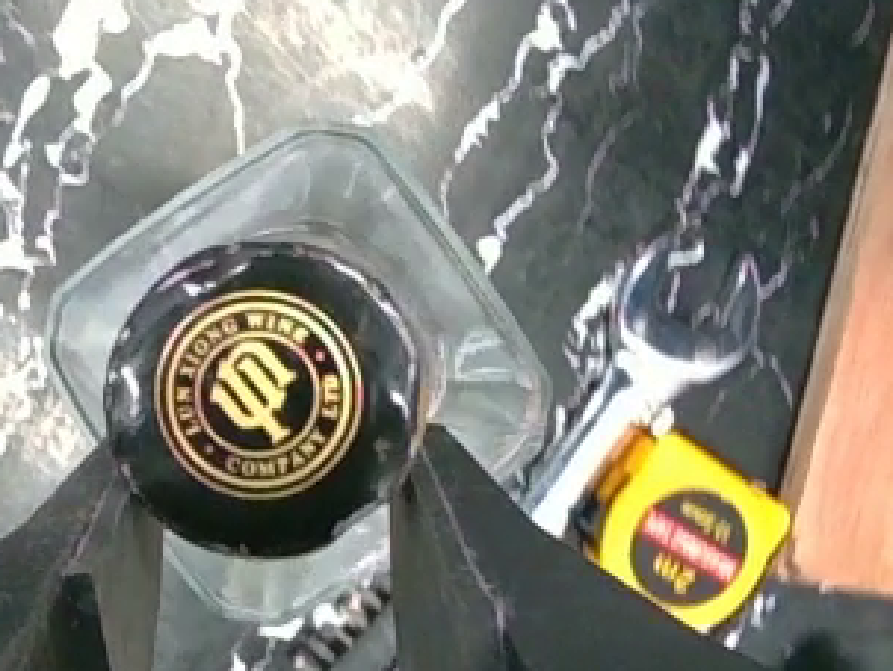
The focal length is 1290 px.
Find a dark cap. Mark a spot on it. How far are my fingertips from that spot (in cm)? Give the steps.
Where the fingertips would meet: pixel (278, 446), depth ~ 14.9 cm
Dark cap: pixel (261, 394), depth ~ 11.9 cm
Forward = object depth - fingertip depth = 11.9 - 14.9 = -3.0 cm
Right of the fingertips ~ -0.1 cm
Down from the fingertips ~ -0.9 cm
Straight-line distance = sqrt(forward**2 + right**2 + down**2) = sqrt((-3.0)**2 + (-0.1)**2 + (-0.9)**2) = 3.1 cm
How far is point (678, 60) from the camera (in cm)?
40.5
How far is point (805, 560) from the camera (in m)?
0.421
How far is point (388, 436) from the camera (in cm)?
11.9
